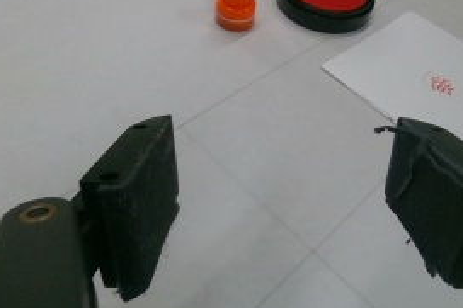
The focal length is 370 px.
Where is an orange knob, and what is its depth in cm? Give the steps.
Pixel: (235, 0)
Edges: (217, 3), (254, 3)
Span in pixels = 254 − 217 = 37 px
True span ≈ 2.3 cm
Distance = focal length × true span ÷ span in pixels = 370 × 2.3 ÷ 37 = 23.0 cm
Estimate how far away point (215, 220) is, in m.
0.161
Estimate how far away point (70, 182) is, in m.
0.162
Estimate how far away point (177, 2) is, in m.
0.247
